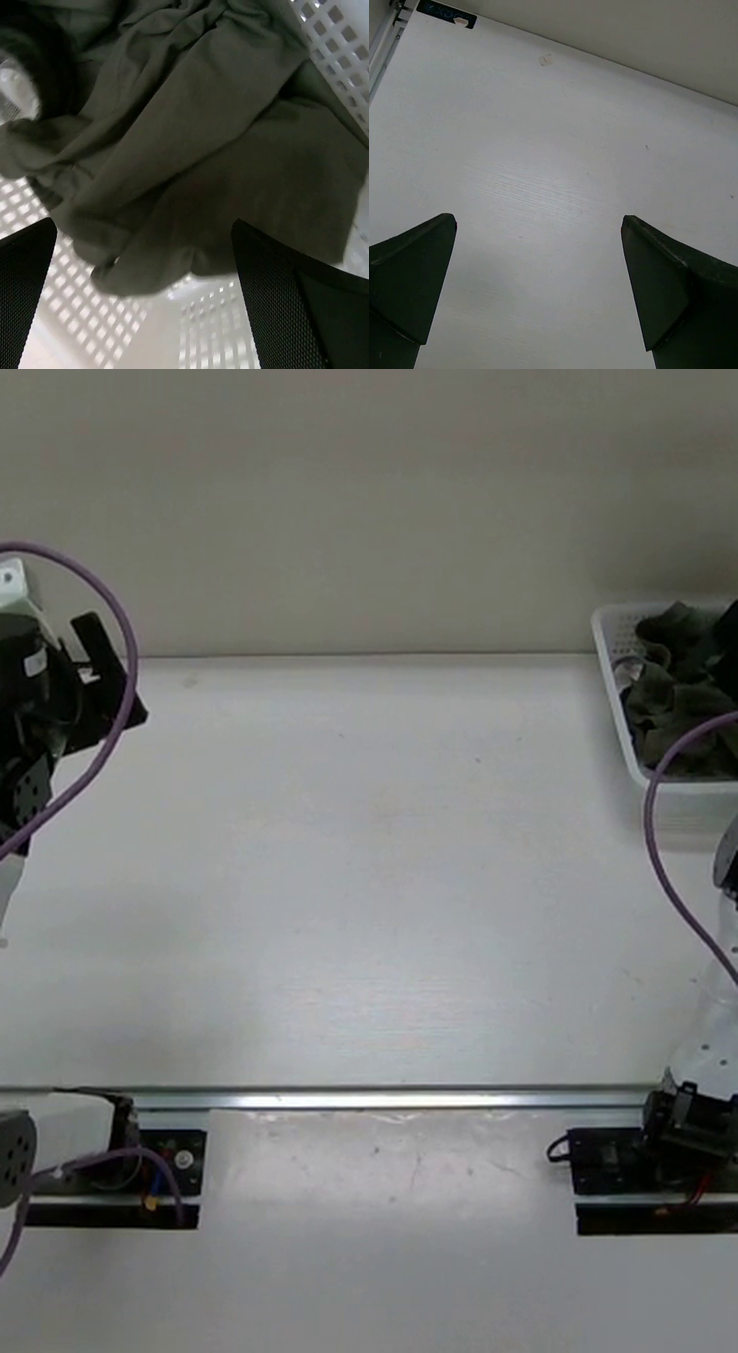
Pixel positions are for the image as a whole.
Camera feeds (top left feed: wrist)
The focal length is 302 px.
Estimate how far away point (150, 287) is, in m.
0.196
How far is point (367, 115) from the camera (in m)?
0.155
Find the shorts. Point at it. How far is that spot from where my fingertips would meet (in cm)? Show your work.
Where the fingertips would meet: at (142, 222), depth ≈ 14.9 cm
Shorts: at (201, 138), depth ≈ 15.8 cm
Ahead = object depth - fingertip depth = 15.8 - 14.9 = 0.9 cm
Right of the fingertips ≈ 3.1 cm
Down from the fingertips ≈ -4.3 cm
Distance = √(ahead² + right² + down²) = √(0.9² + 3.1² + (-4.3)²) = 5.4 cm
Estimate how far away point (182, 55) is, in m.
0.170
